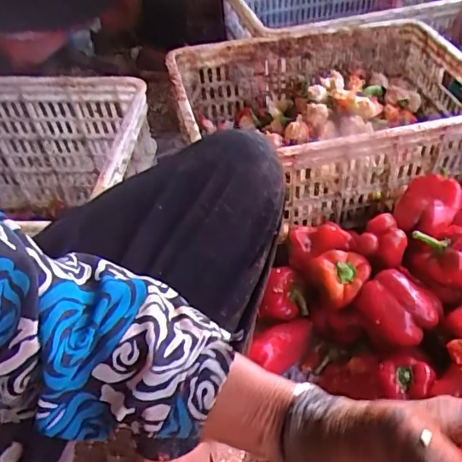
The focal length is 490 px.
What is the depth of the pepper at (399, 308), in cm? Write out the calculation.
Edge pixels: (368, 280), (432, 328)
True size: about 11.3 cm
Apparent size = sqrt((432 - 368)^2 + (328 - 280)^2) = 80 px
Distance from the camera = focal length * true size / apparent size = 490 * 11.3 / 80 = 69.2 cm
